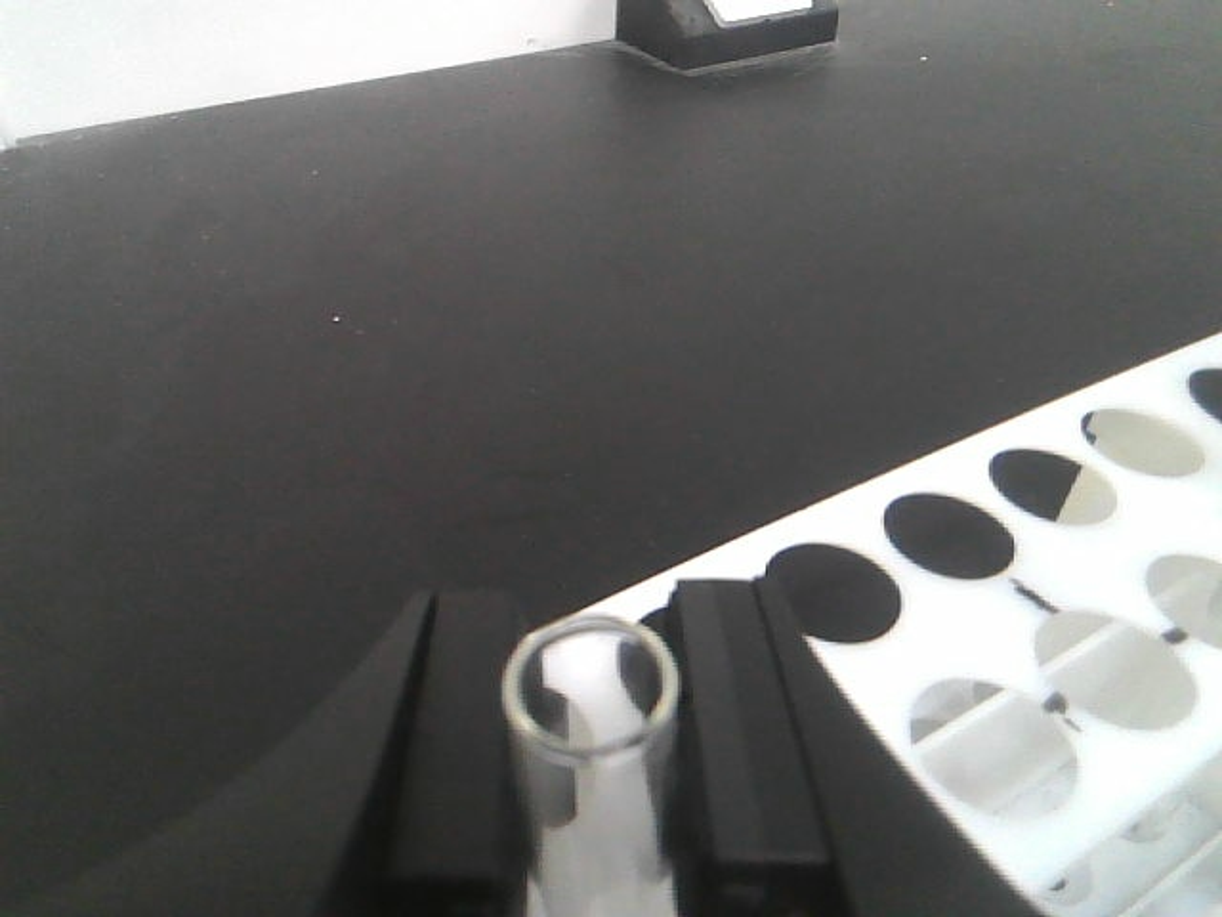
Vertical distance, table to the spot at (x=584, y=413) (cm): 0.0
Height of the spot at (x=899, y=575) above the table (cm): 9.7
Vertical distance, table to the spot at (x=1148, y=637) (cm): 9.6
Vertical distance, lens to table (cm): 21.8
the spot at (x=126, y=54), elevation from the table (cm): 3.8
